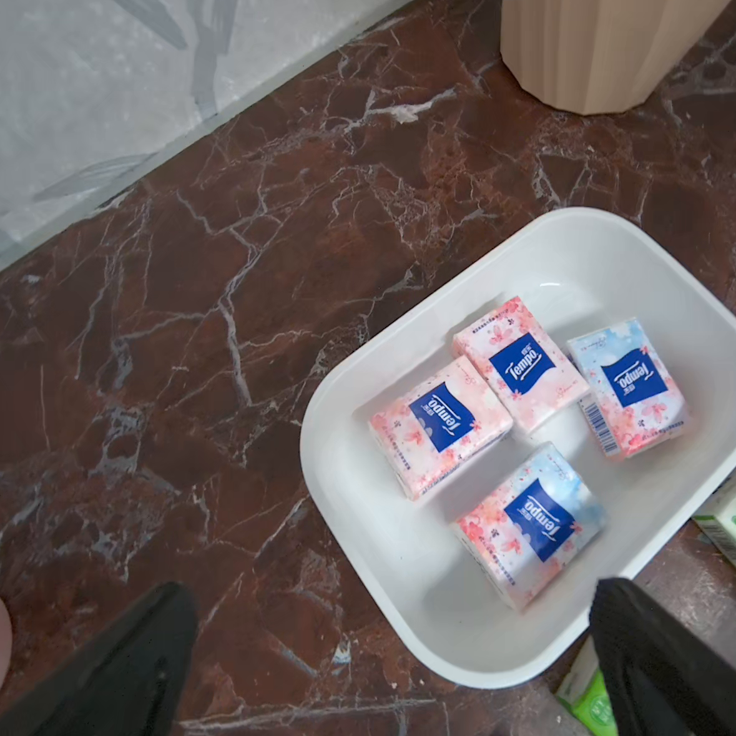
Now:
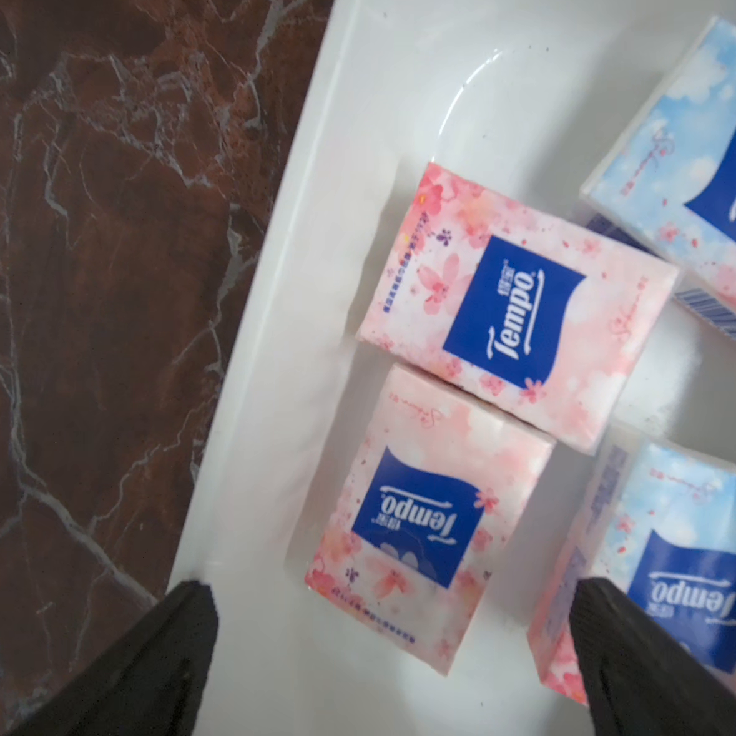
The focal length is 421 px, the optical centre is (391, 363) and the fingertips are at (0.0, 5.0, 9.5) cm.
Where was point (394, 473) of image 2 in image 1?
[442, 392]
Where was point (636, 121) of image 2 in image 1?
[596, 331]
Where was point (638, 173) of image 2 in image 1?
[589, 346]
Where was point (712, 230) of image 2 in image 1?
[606, 380]
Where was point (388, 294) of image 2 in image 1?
[478, 327]
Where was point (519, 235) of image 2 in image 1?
[538, 338]
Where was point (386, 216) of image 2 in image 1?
[486, 306]
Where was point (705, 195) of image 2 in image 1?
[609, 367]
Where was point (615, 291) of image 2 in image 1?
[564, 378]
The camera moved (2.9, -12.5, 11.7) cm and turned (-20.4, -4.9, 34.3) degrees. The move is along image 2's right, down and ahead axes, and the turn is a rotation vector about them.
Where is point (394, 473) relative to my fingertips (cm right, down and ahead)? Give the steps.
Match in image 1: (442, 392)
Lens distortion: small
Corrected for the turn = (442, 392) rotated by (20.4, 4.9, -34.3) degrees = (443, 199)
Disparity in y = 199 - 473 = -274 px
Pixels from centre = 199 - 363 = -164 px
Depth = (focal length * move down - pixels from centre * move ahead) / disparity = (421 * (-12.5) - (-164) * 11.7) / (-274) = (-5262.5 - (-1918.8)) / (-274) = -3343.7 / (-274) = 12.2 cm
Right of the camera ~ 0.1 cm
Down from the camera ~ 3.0 cm
Offset = (right, down, depth) - fingertips = (0.1, 3.0, 12.2) - (0.0, 5.0, 9.5) = (0.1, -2.0, 2.7) cm
Between the fingers? no
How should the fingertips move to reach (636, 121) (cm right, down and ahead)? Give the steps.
Match in image 1: (596, 331)
Lens distortion: small, but non-square pixels can throw off triangulation
Depth by eye ~ 11.0 cm
Right of the camera ~ 6.4 cm
Down from the camera ~ -5.9 cm
Offset = (right, down, depth) - fingertips = (6.4, -5.9, 11.0) - (0.0, 5.0, 9.5) = (6.4, -10.9, 1.5) cm
Between the fingers? no
